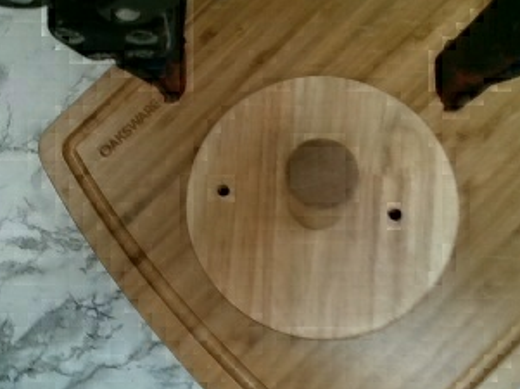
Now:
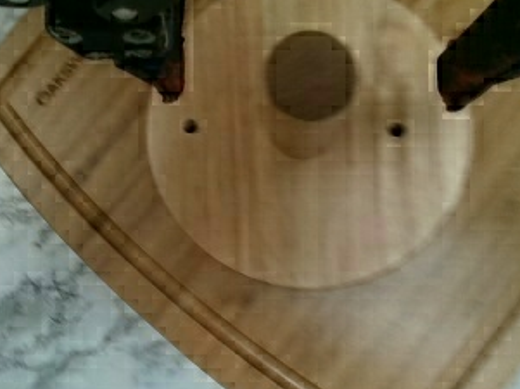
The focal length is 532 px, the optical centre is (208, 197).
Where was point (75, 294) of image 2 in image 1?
[109, 315]
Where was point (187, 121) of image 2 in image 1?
[221, 186]
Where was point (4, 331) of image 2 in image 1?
[46, 339]
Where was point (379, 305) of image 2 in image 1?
[365, 359]
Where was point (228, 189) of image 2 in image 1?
[249, 246]
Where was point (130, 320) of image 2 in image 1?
[152, 344]
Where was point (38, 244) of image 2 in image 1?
[84, 270]
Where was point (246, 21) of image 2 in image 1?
[279, 109]
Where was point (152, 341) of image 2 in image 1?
[169, 364]
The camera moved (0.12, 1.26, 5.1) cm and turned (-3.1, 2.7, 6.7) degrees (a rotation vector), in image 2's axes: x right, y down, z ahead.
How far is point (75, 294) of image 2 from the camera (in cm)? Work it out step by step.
Same point in image 1: (109, 315)
Lens distortion: small
With the camera's turn undone = (109, 315) rotated by (3.1, -2.7, -6.7) degrees = (97, 298)
Disparity in x = 97 - 75 = 22 px
Pixels from centre = 97 - 208 = -111 px
Depth = (focal length * move right - pixels from centre * move ahead) / disparity = (532 * 0.12 - (-111) * 5.1) / 22 = (63.84 - (-566.1)) / 22 = 629.94 / 22 = 28.6 cm
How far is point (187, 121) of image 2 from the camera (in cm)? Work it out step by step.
Same point in image 1: (221, 186)
Lens distortion: small
With the camera's turn undone = (221, 186) rotated by (3.1, -2.7, -6.7) degrees = (193, 157)
Disparity in y = 157 - 121 = 36 px
Pixels from centre = 157 - 197 = -40 px
Depth = (focal length * move down - pixels from centre * move ahead) / disparity = (532 * 1.26 - (-40) * 5.1) / 36 = (670.32 - (-204)) / 36 = 874.32 / 36 = 24.3 cm
